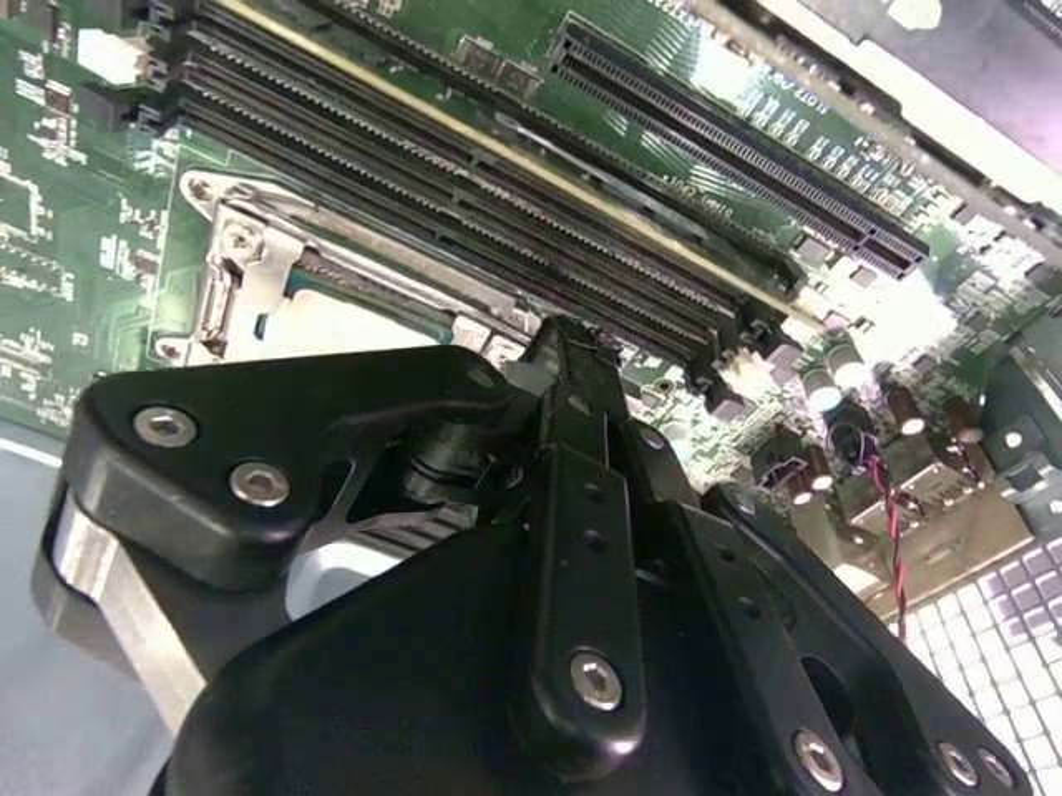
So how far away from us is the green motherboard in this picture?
Relative to the camera, the green motherboard sits at a depth of 6.6 in.
